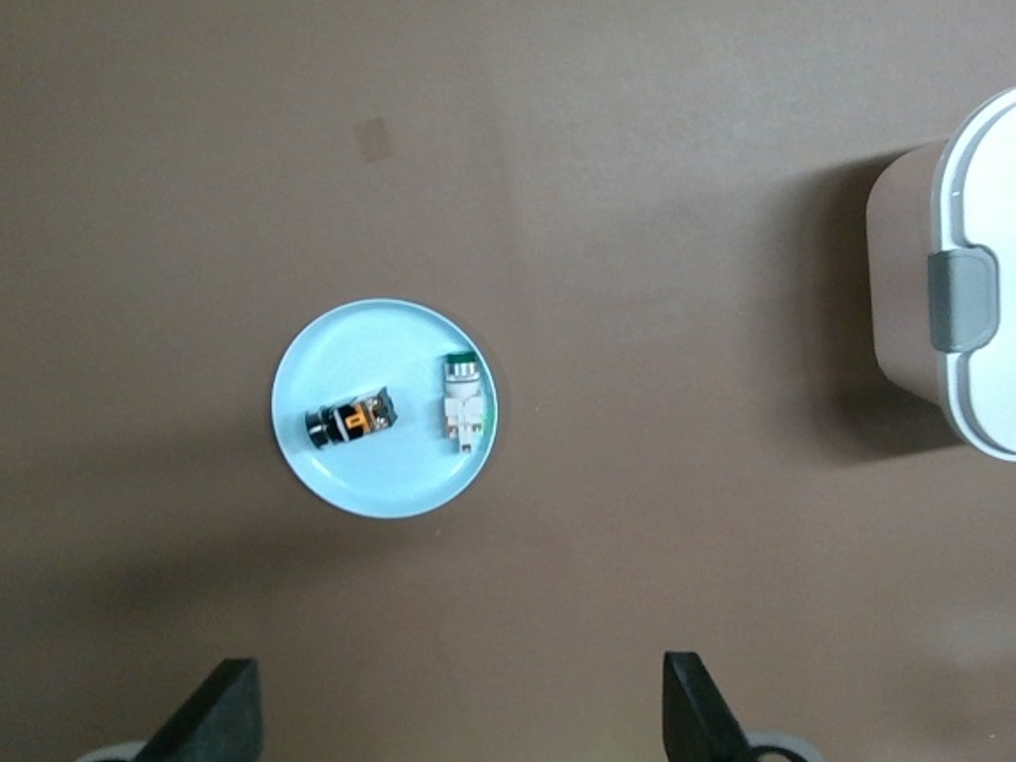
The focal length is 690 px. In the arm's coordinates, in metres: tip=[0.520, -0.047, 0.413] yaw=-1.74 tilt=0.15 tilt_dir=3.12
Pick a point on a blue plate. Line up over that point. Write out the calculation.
Blue plate: pixel (404, 470)
Spot straight below the gripper: (485, 370)
Gap right in the image: about -0.071 m
Gap up in the image: about -0.087 m
Image right, in the arm's axes = (cos(yaw), sin(yaw)) = (cos(-1.74), sin(-1.74)) = (-0.168, -0.986)
Image up, in the arm's axes = (-sin(yaw), cos(yaw)) = (0.986, -0.168)
Move = gap right * image right + gap up * image up = -0.071 * (-0.168, -0.986) + (-0.087) * (0.986, -0.168) = (-0.074, 0.085) m
Goal = tip + move = (0.520, -0.047) + (-0.074, 0.085) = (0.446, 0.038) m
Length of the move = sqrt((-0.074)^2 + 0.085^2) = 0.113 m
Already lined up (within 0.02 m)? 0.113 >= 0.02, so no
